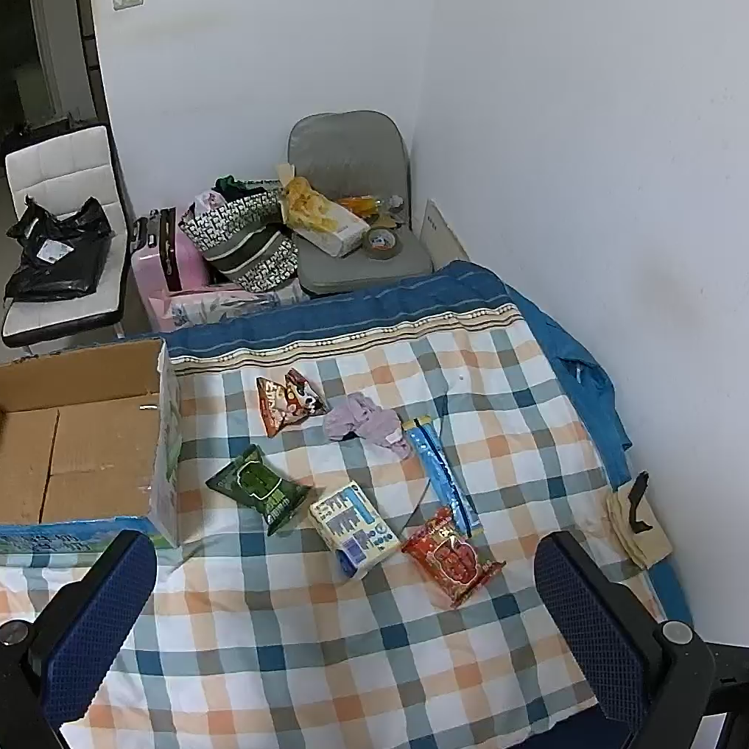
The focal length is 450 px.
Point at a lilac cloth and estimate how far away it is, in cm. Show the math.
Location: (354, 413)
Edge pixels: (328, 412), (401, 430)
Apparent span = sqrt((401 - 328)**2 + (430 - 412)**2) = 75 px
True span ~ 9.7 cm
Distance from the camera = focal length * true span / apparent span = 450 * 9.7 / 75 = 58.2 cm
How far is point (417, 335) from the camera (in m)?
0.696
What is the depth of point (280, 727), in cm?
39.8
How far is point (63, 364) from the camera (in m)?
0.552
